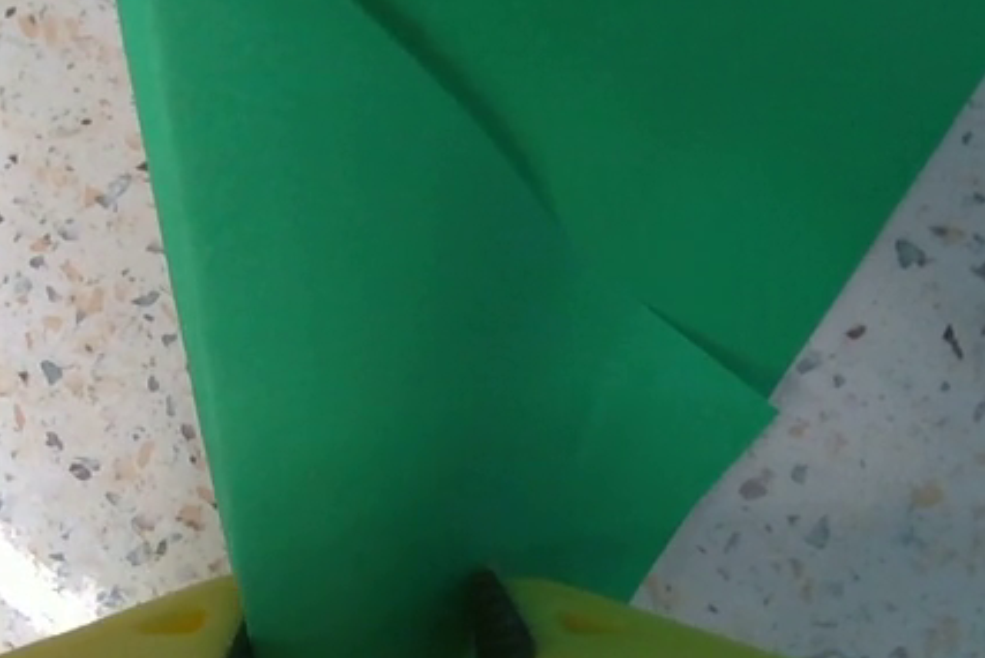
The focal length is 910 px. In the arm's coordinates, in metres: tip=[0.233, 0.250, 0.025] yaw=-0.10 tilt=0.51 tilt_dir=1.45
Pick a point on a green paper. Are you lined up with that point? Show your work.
Green paper: pixel (554, 45)
Spot straight below the gripper: (379, 622)
Gap right in the image ≈ 0.020 m
Gap up in the image ≈ 0.061 m
Image right, in the arm's axes = (cos(yaw), sin(yaw)) = (cos(-0.10), sin(-0.10)) = (0.995, -0.100)
Image up, in the arm's axes = (-sin(yaw), cos(yaw)) = (0.100, 0.995)
Move = gap right × image right + gap up × image up = 0.020 × (0.995, -0.100) + 0.061 × (0.100, 0.995) = (0.026, 0.059) m
Target = tip + move = (0.233, 0.250) + (0.026, 0.059) = (0.259, 0.309) m
Length of the move = √(0.026² + 0.059²) = 0.064 m
Lined up (within 0.02 m)? 0.064 ≥ 0.02, so no
